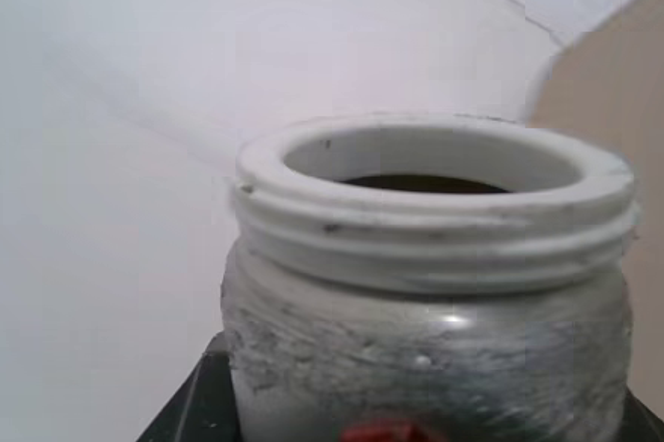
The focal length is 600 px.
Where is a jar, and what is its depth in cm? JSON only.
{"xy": [394, 293], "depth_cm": 5.4}
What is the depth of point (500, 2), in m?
0.739
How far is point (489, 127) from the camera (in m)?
0.067
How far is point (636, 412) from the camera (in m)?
0.071
